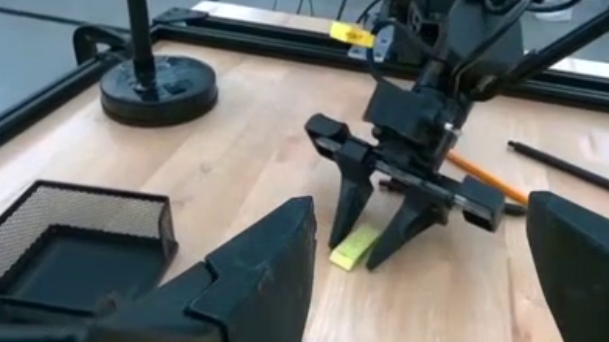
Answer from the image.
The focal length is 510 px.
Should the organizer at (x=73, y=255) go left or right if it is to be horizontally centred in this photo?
right
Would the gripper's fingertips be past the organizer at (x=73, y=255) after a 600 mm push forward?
yes
